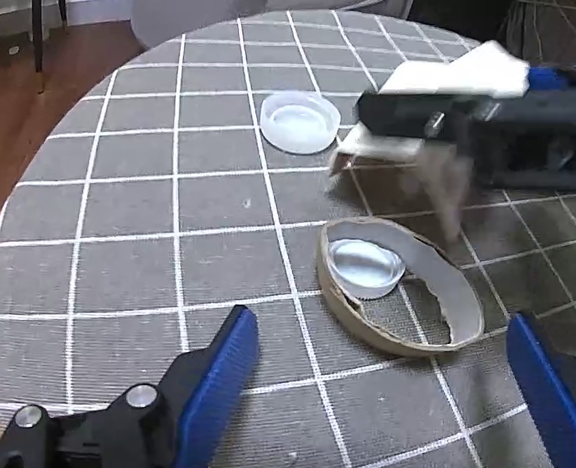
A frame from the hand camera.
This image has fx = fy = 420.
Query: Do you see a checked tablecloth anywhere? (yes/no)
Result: yes
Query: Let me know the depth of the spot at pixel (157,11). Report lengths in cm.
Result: 91.4
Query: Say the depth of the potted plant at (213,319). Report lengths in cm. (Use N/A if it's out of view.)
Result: N/A
